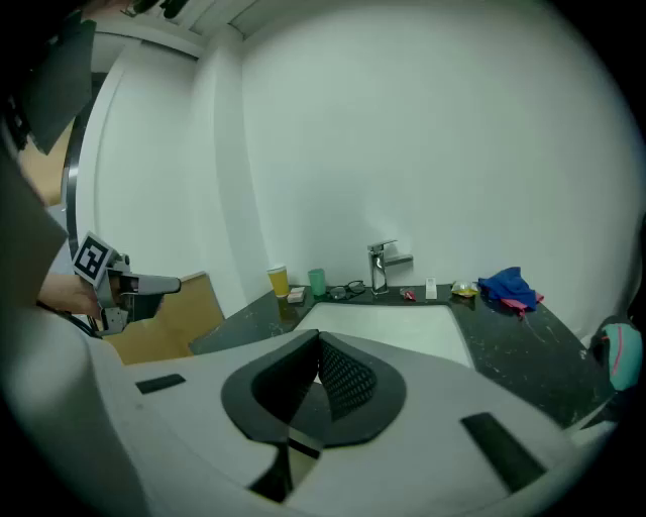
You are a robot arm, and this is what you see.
For point [223, 346] versus point [298, 207], closer to the camera is point [223, 346].
The depth of point [362, 189] is 0.508 meters.
The depth of point [198, 202] is 0.625 meters.
Measured from the camera, point [441, 318] is 0.324 meters away.
Point [421, 344] is at a depth of 0.280 meters.
Between point [298, 207] and point [421, 344], the distance is 0.635 meters.
The distance from the camera to point [398, 328] comes out to 0.344 meters.
